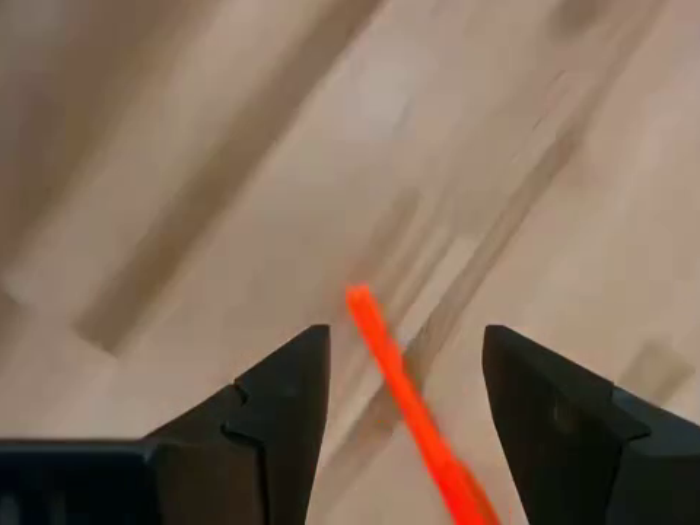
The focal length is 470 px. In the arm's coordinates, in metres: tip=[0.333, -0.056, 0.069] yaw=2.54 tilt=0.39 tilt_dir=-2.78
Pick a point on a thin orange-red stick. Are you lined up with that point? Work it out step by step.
Thin orange-red stick: pixel (464, 496)
Where the gripper would land: (354, 309)
Error right in the picture ≈ 0.047 m
Error up in the picture ≈ -0.081 m
Picture right, in the arm's axes = (cos(yaw), sin(yaw)) = (cos(2.54), sin(2.54)) = (-0.824, 0.566)
Picture up, in the arm's axes = (-sin(yaw), cos(yaw)) = (-0.566, -0.824)
Move = error right × picture right + error up × picture up = 0.047 × (-0.824, 0.566) + (-0.081) × (-0.566, -0.824) = (0.007, 0.093) m
New position = tip + move = (0.333, -0.056) + (0.007, 0.093) = (0.340, 0.037) m
Distance to move = √(0.007² + 0.093²) = 0.093 m
Lined up (within 0.02 m)? 0.093 ≥ 0.02, so no
